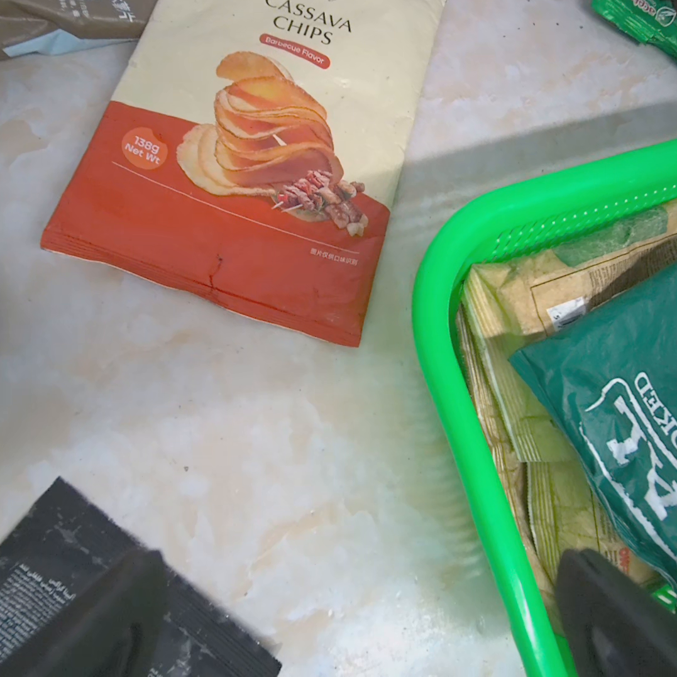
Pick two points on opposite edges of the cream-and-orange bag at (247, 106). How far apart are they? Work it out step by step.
True size ≈ 18.7 cm
Edges: (128, 67), (403, 158)
Size in the image = √((403 - 128)² + (158 - 67)²) = 290 px
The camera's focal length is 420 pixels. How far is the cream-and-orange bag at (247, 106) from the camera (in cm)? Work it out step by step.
Depth = focal length · true size / size in the image = 420 · 18.7 / 290 = 27.1 cm
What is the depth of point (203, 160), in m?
0.267
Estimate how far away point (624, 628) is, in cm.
7.0
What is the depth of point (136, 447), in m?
0.243
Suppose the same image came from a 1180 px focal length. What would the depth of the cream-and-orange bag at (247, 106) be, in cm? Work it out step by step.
Depth = focal length · true size / size in the image = 1180 · 18.7 / 290 = 76.1 cm
